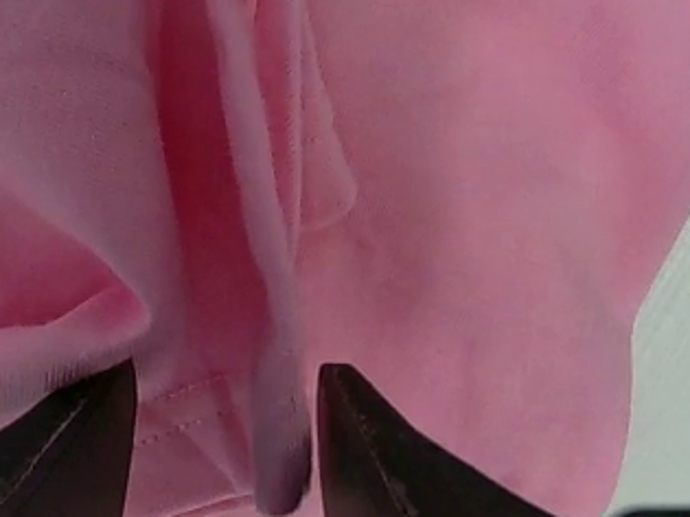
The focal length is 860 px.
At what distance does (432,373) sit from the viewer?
0.170 meters

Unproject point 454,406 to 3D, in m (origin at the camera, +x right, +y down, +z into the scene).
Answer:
(0.021, 0.029, 0.173)

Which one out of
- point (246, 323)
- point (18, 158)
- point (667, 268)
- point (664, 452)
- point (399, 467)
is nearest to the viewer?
point (399, 467)

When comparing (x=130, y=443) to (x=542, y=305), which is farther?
(x=542, y=305)

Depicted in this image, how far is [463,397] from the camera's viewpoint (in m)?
0.172

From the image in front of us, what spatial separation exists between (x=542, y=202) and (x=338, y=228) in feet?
0.125

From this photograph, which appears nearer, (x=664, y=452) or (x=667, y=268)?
(x=667, y=268)

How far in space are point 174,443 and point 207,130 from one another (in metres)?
0.059

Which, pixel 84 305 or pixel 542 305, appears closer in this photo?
pixel 84 305

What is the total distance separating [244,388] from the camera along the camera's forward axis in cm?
15.4

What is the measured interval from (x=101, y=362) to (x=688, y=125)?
0.374 ft

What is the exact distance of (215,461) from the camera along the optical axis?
158mm

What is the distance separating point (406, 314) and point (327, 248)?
2.1 centimetres

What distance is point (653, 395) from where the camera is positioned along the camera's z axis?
9.12 inches

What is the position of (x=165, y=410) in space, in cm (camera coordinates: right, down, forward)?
(-3.3, 2.8, 15.4)

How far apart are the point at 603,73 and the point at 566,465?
0.265ft

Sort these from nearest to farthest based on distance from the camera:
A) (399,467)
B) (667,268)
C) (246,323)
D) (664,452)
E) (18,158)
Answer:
(399,467) → (18,158) → (246,323) → (667,268) → (664,452)

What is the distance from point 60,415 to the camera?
0.111 meters

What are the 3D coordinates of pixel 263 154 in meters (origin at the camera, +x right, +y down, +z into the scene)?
(-0.013, -0.016, 0.135)

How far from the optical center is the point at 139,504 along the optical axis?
157mm

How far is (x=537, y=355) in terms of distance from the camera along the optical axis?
17.2 cm

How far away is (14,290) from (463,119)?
0.082 metres

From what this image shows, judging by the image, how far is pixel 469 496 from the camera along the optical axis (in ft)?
0.287
